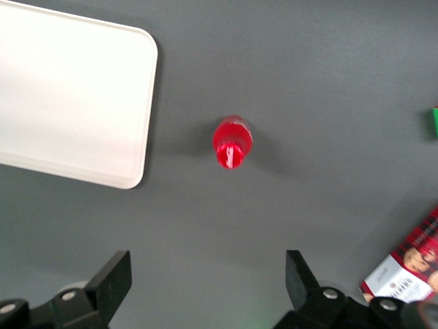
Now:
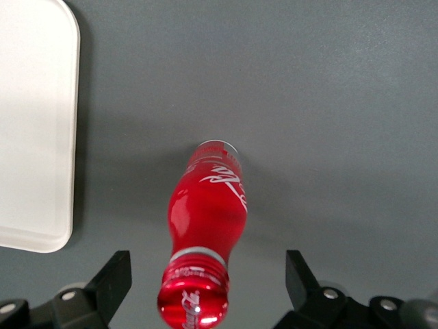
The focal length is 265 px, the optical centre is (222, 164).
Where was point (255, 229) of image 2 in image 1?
[259, 174]
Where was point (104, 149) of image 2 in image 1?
[166, 121]
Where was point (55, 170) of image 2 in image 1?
[136, 135]
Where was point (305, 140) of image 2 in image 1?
[290, 114]
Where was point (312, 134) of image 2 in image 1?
[294, 111]
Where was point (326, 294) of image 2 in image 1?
on the gripper
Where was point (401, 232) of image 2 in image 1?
[357, 177]
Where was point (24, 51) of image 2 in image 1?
[125, 63]
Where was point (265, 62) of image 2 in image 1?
[263, 67]
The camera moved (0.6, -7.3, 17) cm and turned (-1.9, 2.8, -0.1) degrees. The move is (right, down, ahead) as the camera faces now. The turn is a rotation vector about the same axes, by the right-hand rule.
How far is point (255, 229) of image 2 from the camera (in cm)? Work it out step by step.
Match in image 1: (259, 174)
Lens distortion: small
Without the rotation = (259, 174) rotated by (1.9, -2.8, 0.1) degrees = (246, 165)
Shift in y = 165 - 229 = -64 px
Pixels from centre = 165 - 164 = 1 px
Depth = (focal length * move down - pixels from centre * move ahead) / shift = (265 * (-7.3) - 1 * 17) / (-64) = (-1934.5 - 17) / (-64) = -1951.5 / (-64) = 30.5 cm
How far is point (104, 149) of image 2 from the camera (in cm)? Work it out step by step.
Match in image 1: (166, 121)
Lens distortion: small
Without the rotation = (166, 121) rotated by (1.9, -2.8, 0.1) degrees = (152, 111)
Shift in x = 152 - 104 = 48 px
Pixels from centre = 152 - 222 = -70 px
Depth = (focal length * move right - pixels from centre * move ahead) / shift = (265 * 0.6 - (-70) * 17) / 48 = (159 - (-1190)) / 48 = 1349 / 48 = 28.1 cm
